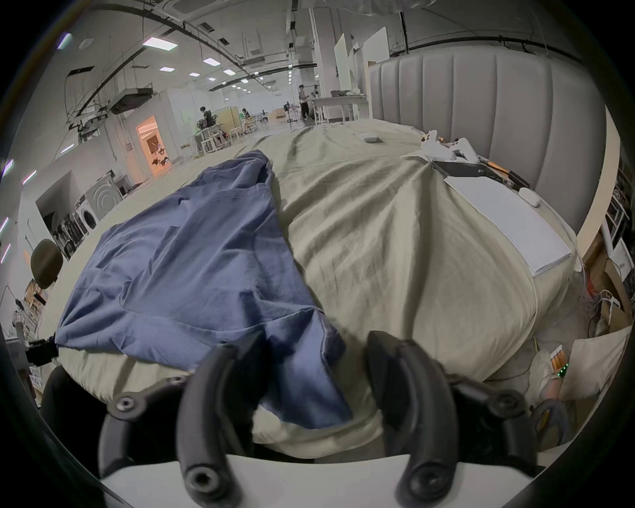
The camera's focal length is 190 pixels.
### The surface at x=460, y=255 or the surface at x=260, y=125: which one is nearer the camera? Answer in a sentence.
Measured from the camera, the closer of the surface at x=460, y=255 and the surface at x=260, y=125 is the surface at x=460, y=255.

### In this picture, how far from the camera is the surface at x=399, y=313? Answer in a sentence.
The surface at x=399, y=313 is at a depth of 0.112 m.

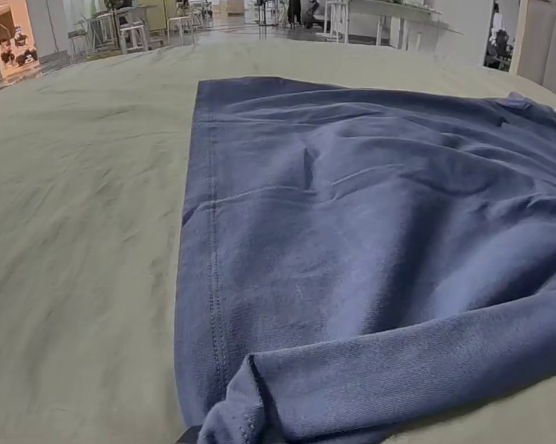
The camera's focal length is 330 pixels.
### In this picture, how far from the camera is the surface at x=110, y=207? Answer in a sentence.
The surface at x=110, y=207 is at a depth of 0.197 m.

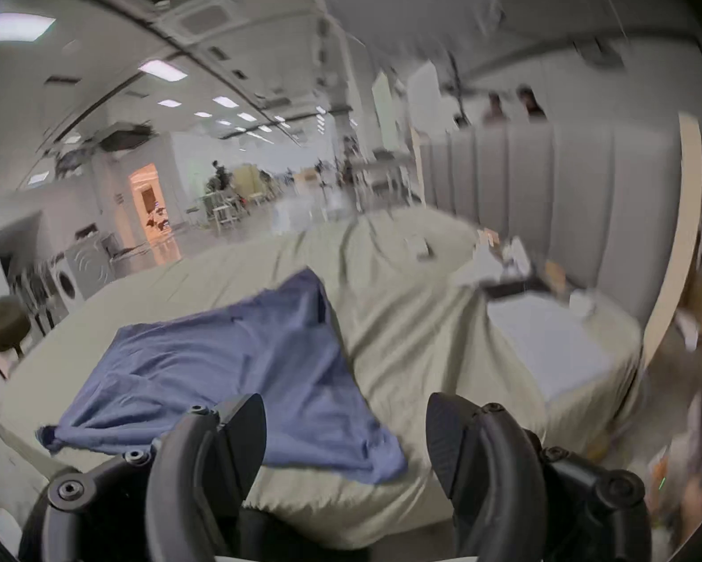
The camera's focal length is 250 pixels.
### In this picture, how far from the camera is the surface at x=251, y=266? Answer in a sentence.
The surface at x=251, y=266 is at a depth of 0.831 m.

